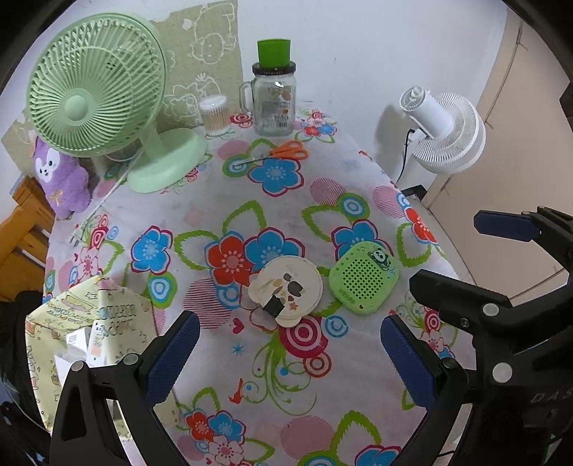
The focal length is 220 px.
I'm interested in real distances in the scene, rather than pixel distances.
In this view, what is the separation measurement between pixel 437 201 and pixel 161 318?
56.38 inches

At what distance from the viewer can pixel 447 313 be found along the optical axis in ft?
0.232

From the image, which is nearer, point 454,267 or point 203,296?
point 203,296

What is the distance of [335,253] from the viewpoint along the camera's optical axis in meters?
0.267

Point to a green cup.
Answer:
(274,53)

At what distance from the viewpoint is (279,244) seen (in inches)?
10.73

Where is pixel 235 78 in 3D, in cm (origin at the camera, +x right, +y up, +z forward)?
(-11.2, 36.0, 34.8)

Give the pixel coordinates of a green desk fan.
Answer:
(96, 85)

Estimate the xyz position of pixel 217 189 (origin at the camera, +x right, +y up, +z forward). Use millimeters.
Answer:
(-108, 93, 314)

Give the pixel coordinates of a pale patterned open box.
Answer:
(89, 322)

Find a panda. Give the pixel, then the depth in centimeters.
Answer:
(364, 281), 24.4 centimeters

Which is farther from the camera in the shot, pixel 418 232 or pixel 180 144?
pixel 180 144

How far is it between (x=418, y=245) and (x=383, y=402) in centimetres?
21.3

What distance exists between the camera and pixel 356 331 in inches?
8.84

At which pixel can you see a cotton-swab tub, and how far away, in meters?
[214,114], 0.338 meters

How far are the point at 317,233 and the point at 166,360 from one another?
9.20 inches

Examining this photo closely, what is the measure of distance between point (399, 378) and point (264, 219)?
0.860 ft

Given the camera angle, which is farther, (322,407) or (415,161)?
(415,161)

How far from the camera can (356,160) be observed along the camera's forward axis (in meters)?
0.347

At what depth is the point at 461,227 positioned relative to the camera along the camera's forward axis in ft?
3.293

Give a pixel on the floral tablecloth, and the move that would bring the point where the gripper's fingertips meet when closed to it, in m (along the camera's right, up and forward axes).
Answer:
[229,186], offset (-0.090, 0.131, 0.186)

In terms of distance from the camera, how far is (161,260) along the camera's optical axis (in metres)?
0.260

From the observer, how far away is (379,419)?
0.176 metres
